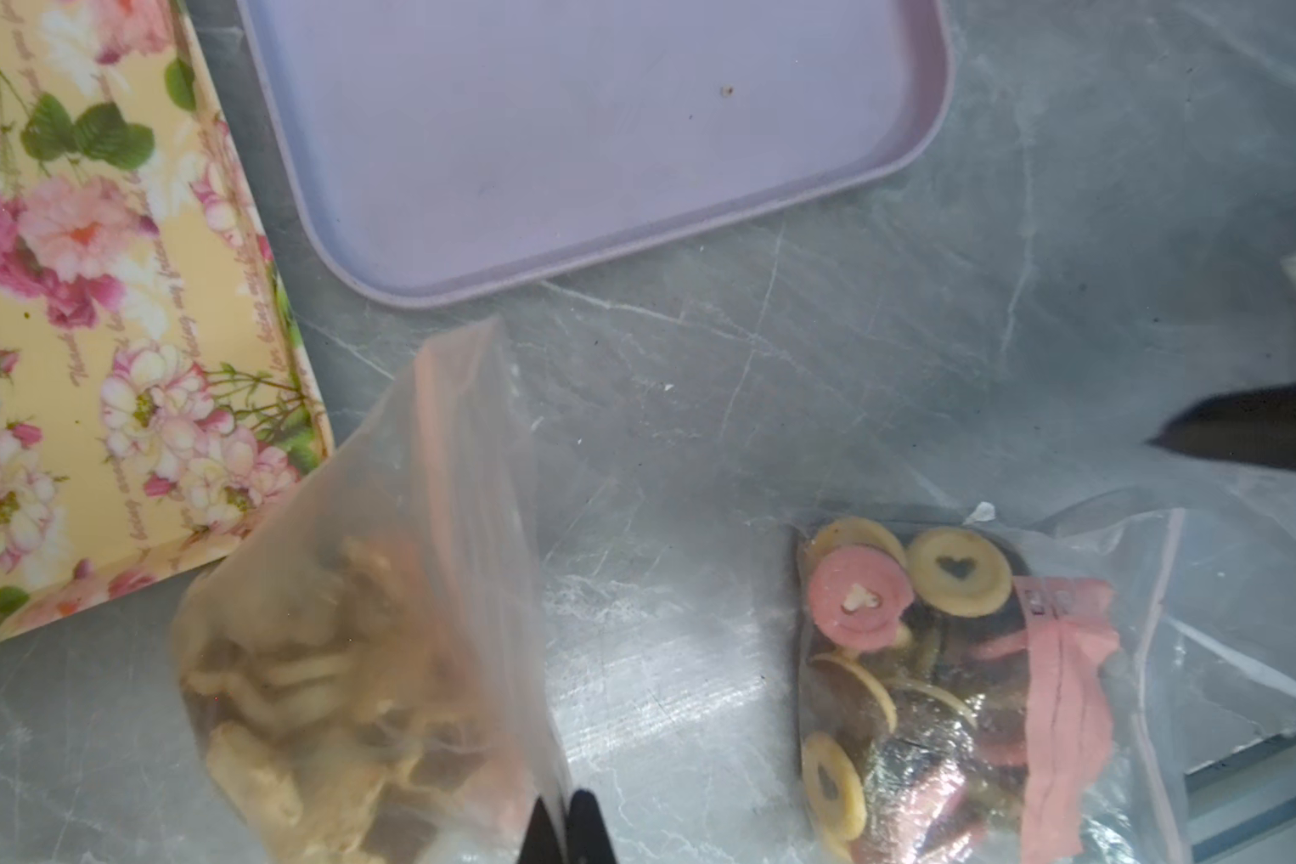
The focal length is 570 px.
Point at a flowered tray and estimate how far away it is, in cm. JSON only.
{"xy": [46, 400], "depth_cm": 17.7}
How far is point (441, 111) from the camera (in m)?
0.187
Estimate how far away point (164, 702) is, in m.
0.188
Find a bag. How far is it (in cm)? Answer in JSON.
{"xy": [991, 765], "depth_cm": 17.8}
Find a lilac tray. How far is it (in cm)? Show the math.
Position in the image: (510, 142)
Endpoints: (284, 152), (918, 152)
Size in pixels = 918 - 284 = 634 px
Actual size ≈ 21.3 cm
Distance = focal length · actual size / size in pixels = 570 · 21.3 / 634 = 19.1 cm
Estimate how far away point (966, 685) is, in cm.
17.8
